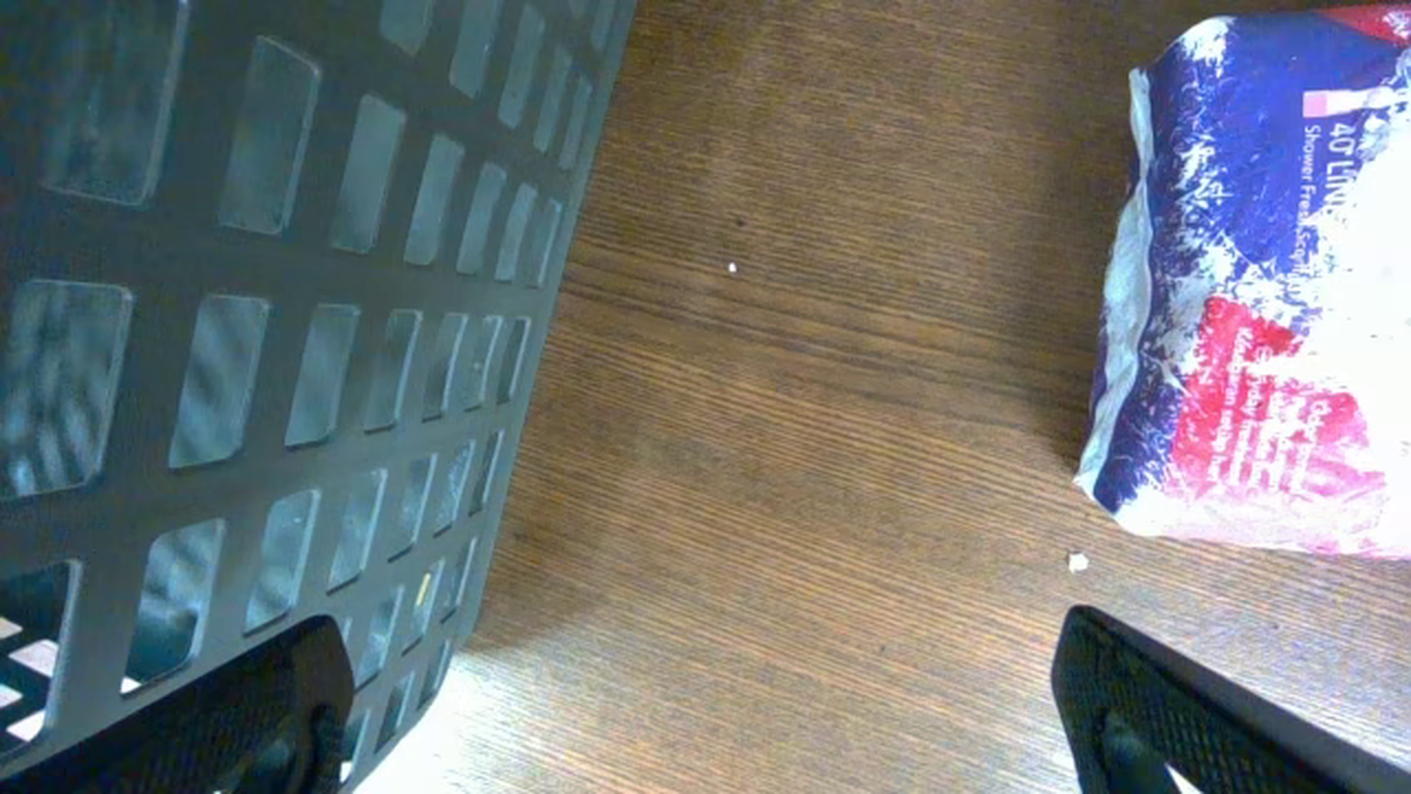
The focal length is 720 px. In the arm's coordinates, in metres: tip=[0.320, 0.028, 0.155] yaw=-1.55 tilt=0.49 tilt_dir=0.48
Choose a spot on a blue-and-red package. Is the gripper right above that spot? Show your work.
Blue-and-red package: pixel (1246, 451)
Going straight down, the gripper lands at: (810, 485)
Offset right in the image ~ 0.111 m
Offset up in the image ~ 0.021 m
Image right, in the arm's axes = (cos(yaw), sin(yaw)) = (cos(-1.55), sin(-1.55)) = (0.021, -1.000)
Image up, in the arm's axes = (-sin(yaw), cos(yaw)) = (1.000, 0.021)
Move = offset right * image right + offset up * image up = 0.111 * (0.021, -1.000) + 0.021 * (1.000, 0.021) = (0.023, -0.111) m
Goal = tip + move = (0.320, 0.028) + (0.023, -0.111) = (0.343, -0.083) m
Length of the move = sqrt(0.023**2 + (-0.111)**2) = 0.113 m
Lined up (within 0.02 m)? 0.113 >= 0.02, so no
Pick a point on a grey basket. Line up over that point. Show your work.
Grey basket: pixel (296, 166)
Going straight down, the gripper lands at: (810, 485)
Offset right in the image ~ -0.068 m
Offset up in the image ~ 0.068 m
Image right, in the arm's axes = (cos(yaw), sin(yaw)) = (cos(-1.55), sin(-1.55)) = (0.021, -1.000)
Image up, in the arm's axes = (-sin(yaw), cos(yaw)) = (1.000, 0.021)
Move = offset right * image right + offset up * image up = -0.068 * (0.021, -1.000) + 0.068 * (1.000, 0.021) = (0.067, 0.069) m
Goal = tip + move = (0.320, 0.028) + (0.067, 0.069) = (0.387, 0.097) m
Length of the move = sqrt(0.067**2 + 0.069**2) = 0.096 m
Lined up already (within 0.02 m)? 0.096 >= 0.02, so no
